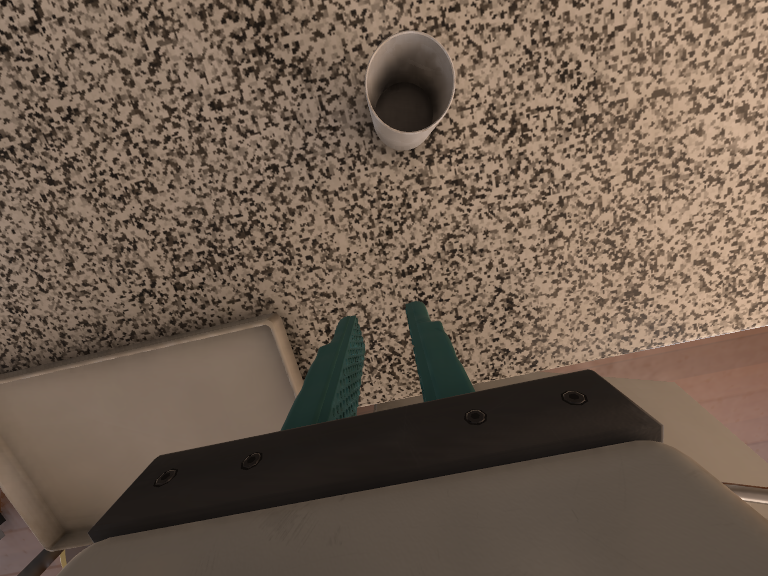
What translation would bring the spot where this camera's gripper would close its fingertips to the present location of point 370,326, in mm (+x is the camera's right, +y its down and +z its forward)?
(-18, 25, 194)

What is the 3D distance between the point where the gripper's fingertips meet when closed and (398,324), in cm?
19.6

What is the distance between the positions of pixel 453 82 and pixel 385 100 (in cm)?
9.7

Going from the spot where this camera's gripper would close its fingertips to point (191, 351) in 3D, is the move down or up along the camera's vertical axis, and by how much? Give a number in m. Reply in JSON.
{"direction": "down", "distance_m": 0.058}

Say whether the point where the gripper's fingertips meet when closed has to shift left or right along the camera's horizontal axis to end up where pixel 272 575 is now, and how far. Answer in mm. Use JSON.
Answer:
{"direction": "left", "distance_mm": 16}

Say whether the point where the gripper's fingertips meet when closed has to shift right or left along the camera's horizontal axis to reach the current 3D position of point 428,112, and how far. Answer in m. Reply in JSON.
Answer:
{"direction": "right", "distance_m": 0.045}

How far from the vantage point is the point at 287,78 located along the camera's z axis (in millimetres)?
306

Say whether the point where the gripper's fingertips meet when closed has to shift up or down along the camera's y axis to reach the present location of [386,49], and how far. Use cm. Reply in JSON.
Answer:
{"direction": "up", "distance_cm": 21.0}

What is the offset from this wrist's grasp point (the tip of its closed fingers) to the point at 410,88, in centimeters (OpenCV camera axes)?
(2.6, -22.6, 11.6)

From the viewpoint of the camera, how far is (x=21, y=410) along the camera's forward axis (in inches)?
16.00

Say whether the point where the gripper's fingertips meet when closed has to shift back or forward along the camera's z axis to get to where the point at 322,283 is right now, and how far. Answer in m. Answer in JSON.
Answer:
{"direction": "forward", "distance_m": 0.180}

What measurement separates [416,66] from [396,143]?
0.213ft

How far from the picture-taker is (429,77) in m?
0.271

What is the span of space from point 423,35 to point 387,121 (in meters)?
0.093

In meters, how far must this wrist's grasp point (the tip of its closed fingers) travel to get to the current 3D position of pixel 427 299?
0.192

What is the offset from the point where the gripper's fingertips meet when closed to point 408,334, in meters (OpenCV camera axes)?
(0.031, 0.036, 0.197)

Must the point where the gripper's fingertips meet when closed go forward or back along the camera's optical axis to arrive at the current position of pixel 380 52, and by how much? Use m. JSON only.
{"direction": "forward", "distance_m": 0.045}

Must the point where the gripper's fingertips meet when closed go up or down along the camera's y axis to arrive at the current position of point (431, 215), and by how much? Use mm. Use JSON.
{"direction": "up", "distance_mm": 107}

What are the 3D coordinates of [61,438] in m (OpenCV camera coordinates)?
(-0.454, 0.212, 0.418)

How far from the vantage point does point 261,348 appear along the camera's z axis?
381mm
